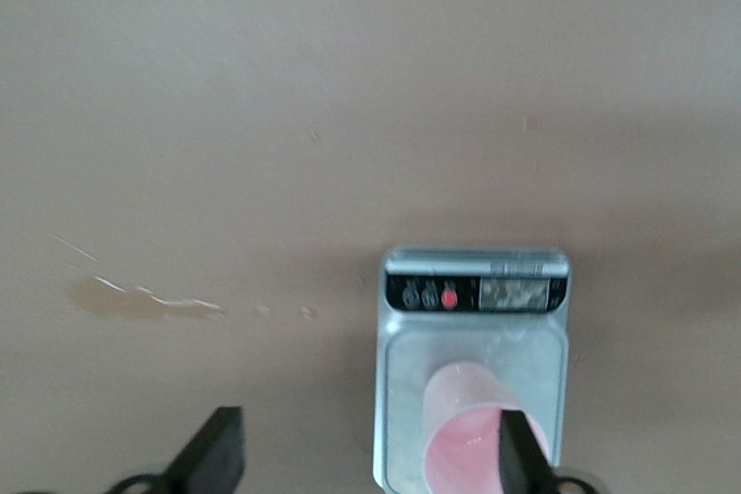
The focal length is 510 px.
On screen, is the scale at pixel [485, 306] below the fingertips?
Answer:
No.
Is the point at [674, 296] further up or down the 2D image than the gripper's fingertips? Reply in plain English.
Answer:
In the 2D image, the point at [674, 296] appears further up.
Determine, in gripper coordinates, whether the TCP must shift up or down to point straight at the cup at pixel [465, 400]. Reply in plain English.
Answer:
To aim directly at the cup at pixel [465, 400], the end effector must shift, in its own frame, down.
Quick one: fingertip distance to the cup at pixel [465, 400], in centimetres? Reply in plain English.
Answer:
The distance from the fingertips to the cup at pixel [465, 400] is 15.8 cm.
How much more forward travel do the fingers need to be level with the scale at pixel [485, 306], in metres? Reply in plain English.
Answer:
Only counting the approach direction, the scale at pixel [485, 306] is forward of the fingertip plane by 0.218 m.
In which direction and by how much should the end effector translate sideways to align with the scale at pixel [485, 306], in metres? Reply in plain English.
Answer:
The TCP must translate sideways to align with the scale at pixel [485, 306], by 0.071 m to the right.
